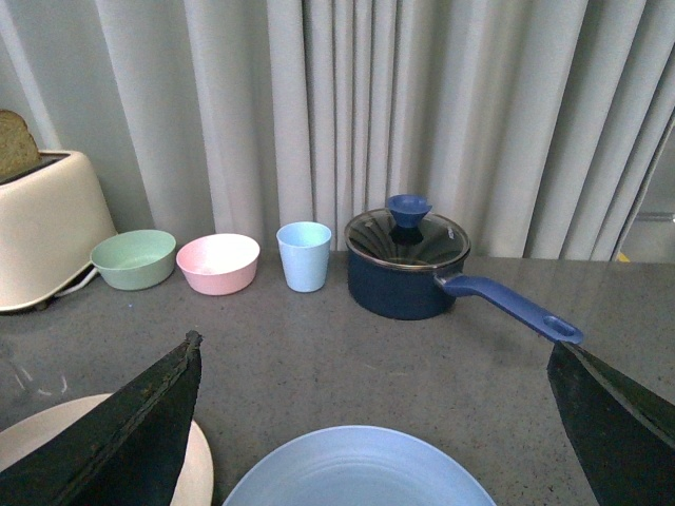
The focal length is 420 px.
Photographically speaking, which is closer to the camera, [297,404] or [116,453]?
[116,453]

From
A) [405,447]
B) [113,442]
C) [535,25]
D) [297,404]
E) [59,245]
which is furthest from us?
[59,245]

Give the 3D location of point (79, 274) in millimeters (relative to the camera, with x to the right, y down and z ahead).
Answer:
(-382, 25, 616)

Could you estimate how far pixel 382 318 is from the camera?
55.9 cm

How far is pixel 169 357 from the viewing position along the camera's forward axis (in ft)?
0.290

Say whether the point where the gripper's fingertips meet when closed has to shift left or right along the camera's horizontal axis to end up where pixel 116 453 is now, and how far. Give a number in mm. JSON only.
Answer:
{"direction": "left", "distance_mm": 44}

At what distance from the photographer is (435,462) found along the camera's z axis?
349 millimetres

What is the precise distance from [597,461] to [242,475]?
349mm

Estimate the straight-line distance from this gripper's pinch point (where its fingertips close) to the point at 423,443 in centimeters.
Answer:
29.9

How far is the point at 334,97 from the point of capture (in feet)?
1.912

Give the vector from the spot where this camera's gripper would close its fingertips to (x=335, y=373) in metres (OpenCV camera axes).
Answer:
(-0.010, 0.107, 0.370)

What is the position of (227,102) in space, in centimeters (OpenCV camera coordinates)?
(-15.5, -21.7, 58.4)

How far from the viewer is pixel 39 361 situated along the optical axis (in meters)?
0.484

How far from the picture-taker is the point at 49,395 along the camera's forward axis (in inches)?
17.28

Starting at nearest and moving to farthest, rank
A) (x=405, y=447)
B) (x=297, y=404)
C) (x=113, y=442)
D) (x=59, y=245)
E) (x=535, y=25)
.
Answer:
1. (x=113, y=442)
2. (x=405, y=447)
3. (x=297, y=404)
4. (x=535, y=25)
5. (x=59, y=245)

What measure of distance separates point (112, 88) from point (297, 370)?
1.601 feet

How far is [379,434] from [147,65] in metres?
0.557

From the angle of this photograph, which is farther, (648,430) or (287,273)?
(287,273)

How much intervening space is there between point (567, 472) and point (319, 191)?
47.5 centimetres

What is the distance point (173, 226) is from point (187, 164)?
107 mm

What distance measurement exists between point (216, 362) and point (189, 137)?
363 mm

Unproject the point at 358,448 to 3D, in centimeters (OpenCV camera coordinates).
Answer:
(1.7, 16.6, 36.5)

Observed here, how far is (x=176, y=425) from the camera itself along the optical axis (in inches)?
3.41

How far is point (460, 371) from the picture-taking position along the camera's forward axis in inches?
18.75

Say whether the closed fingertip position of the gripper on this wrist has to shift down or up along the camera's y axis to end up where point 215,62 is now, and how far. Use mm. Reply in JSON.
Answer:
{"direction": "up", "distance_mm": 281}

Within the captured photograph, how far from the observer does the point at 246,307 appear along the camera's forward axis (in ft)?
1.892

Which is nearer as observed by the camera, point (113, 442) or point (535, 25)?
point (113, 442)
